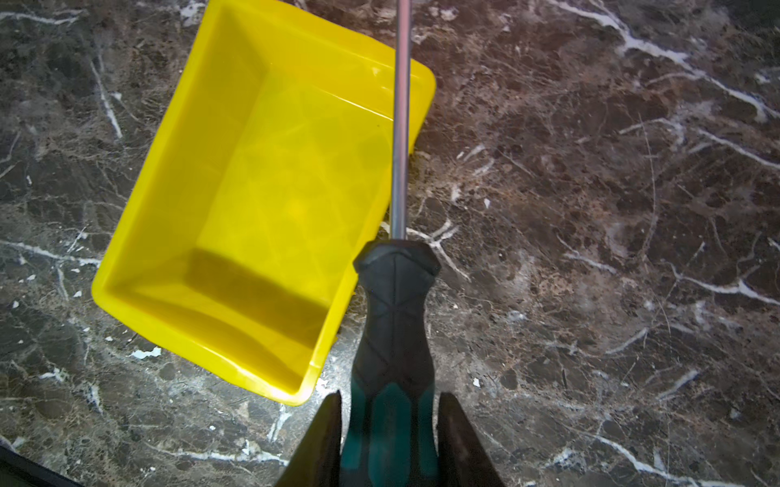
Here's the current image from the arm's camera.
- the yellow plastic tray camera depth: 0.27 meters.
